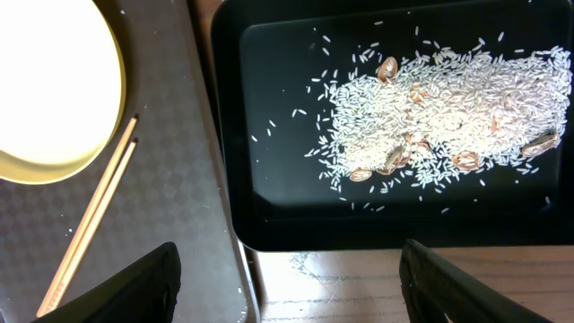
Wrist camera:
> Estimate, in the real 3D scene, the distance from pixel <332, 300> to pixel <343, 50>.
~22.2 cm
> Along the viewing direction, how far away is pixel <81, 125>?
~26.2 cm
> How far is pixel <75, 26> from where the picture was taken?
~24.5 cm
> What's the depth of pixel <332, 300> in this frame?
~27.3 cm
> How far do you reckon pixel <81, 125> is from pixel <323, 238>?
~23.7 cm
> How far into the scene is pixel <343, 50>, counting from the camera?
~22.8 cm
